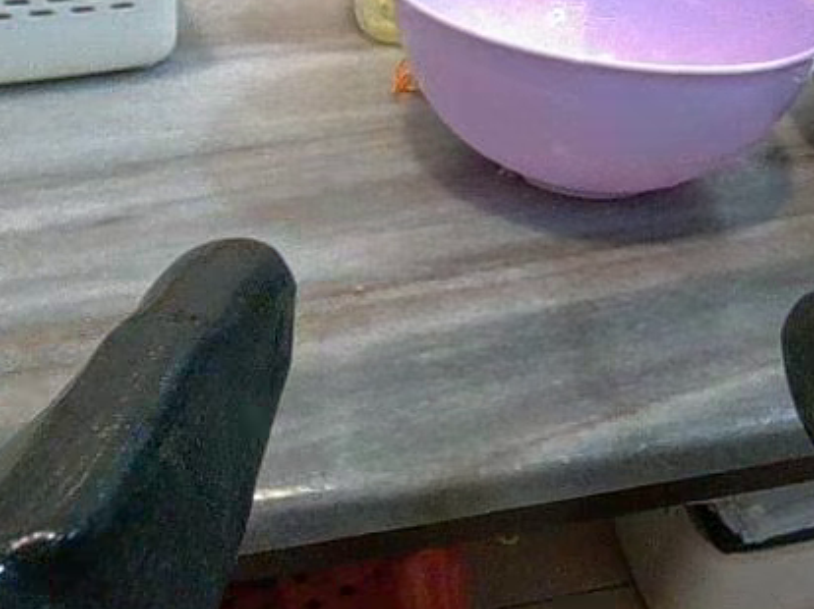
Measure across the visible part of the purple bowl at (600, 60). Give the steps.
Physical size ~ 11.5 cm
Edge pixels: (402, 32), (799, 89)
Apparent size = sqrt((799 - 402)**2 + (89 - 32)**2) = 401 px
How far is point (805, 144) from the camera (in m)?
0.296
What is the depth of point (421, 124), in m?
0.285
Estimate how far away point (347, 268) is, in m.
0.215
